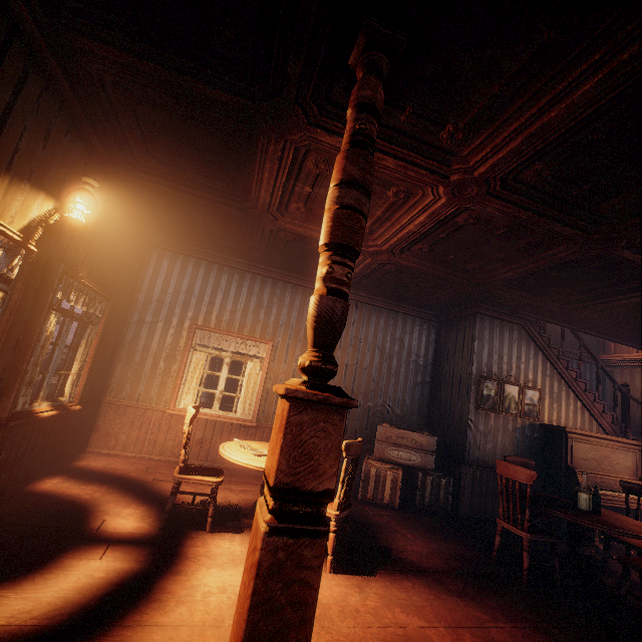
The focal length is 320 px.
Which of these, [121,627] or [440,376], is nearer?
[121,627]

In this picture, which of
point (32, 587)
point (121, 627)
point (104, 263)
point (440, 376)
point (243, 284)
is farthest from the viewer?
point (440, 376)

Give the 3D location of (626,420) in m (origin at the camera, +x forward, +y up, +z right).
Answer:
(7.06, -2.20, 6.72)

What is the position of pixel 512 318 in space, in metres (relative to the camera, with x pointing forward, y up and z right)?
(6.66, 0.05, 3.96)

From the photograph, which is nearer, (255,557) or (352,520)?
(255,557)

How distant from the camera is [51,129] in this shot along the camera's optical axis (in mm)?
2846

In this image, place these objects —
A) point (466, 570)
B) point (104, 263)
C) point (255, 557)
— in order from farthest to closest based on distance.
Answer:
point (104, 263) > point (466, 570) > point (255, 557)

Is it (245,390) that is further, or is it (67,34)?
(245,390)

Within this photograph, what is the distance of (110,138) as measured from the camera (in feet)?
11.8

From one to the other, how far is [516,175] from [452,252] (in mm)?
1687

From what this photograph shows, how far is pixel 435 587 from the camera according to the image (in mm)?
3184

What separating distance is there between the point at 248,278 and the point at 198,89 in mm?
4038

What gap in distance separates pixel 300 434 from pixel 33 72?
343cm

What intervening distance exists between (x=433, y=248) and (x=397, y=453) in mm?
3718

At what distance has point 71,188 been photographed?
333 cm

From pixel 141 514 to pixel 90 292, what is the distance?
2.76 metres

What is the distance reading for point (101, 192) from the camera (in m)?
3.94

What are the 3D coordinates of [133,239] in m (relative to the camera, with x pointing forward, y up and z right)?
(5.31, 1.35, -3.09)

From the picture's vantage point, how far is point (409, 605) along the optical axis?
2812mm

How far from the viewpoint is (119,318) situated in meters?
5.54

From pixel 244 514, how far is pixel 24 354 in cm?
287

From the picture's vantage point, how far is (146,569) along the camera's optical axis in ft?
8.64

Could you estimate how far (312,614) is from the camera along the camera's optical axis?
1353 mm
